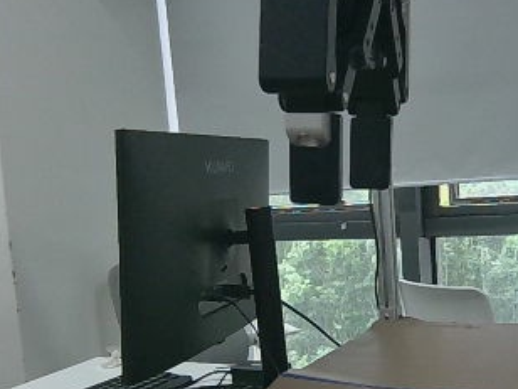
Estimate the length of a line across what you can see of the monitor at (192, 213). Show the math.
Physical size ≈ 31.6 cm
Edge pixels: (191, 134), (196, 356)
Size in pixels = sqrt((196 - 191)^2 + (356 - 134)^2) = 222 px
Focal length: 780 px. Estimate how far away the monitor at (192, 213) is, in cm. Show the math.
Distance = focal length * physical size / size in pixels = 780 * 31.6 / 222 = 111.0 cm
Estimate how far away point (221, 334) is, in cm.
120.9
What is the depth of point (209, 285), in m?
1.158
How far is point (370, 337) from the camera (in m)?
1.289
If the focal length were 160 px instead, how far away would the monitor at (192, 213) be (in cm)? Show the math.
Distance = focal length * physical size / size in pixels = 160 * 31.6 / 222 = 22.8 cm
